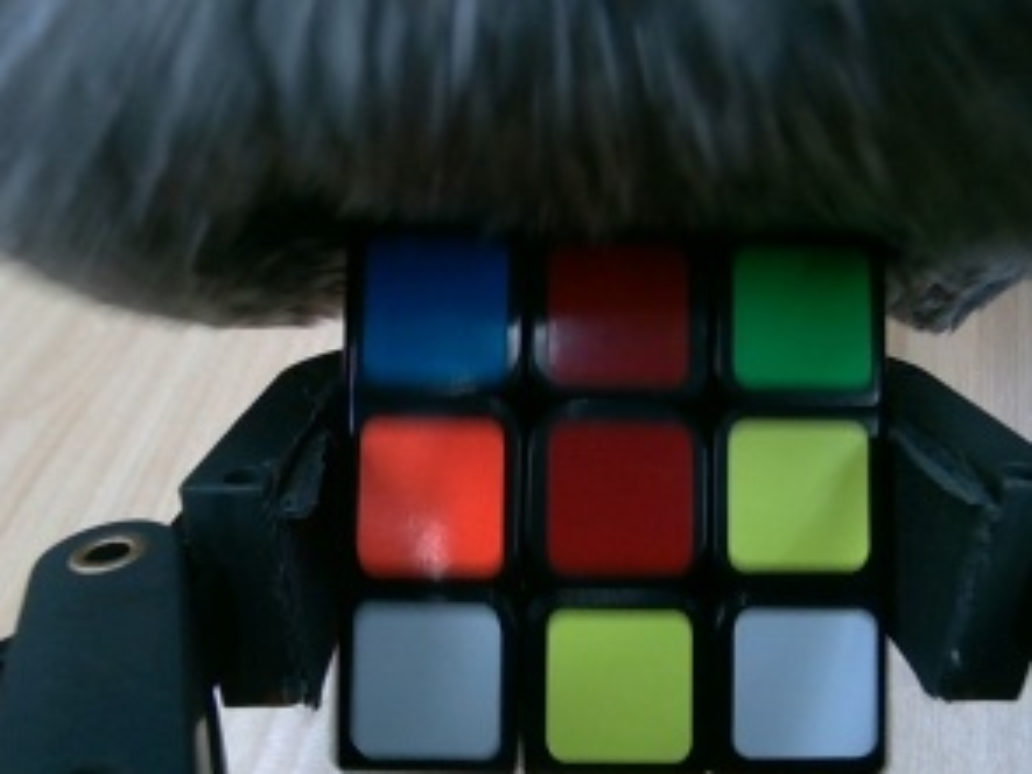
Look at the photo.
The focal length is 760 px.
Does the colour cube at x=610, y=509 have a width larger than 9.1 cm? no
